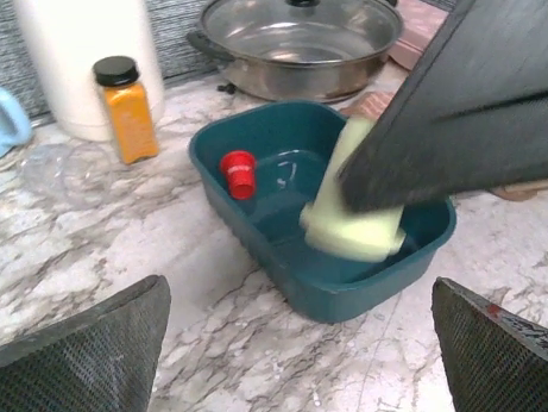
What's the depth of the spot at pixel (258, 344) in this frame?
Maybe 0.364 m.
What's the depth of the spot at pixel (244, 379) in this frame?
Maybe 0.342 m.
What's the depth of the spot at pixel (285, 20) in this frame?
Maybe 0.701 m.
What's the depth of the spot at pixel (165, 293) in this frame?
Maybe 0.152 m.
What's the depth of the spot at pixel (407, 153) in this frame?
Maybe 0.129 m.
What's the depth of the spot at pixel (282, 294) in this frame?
Maybe 0.398 m.
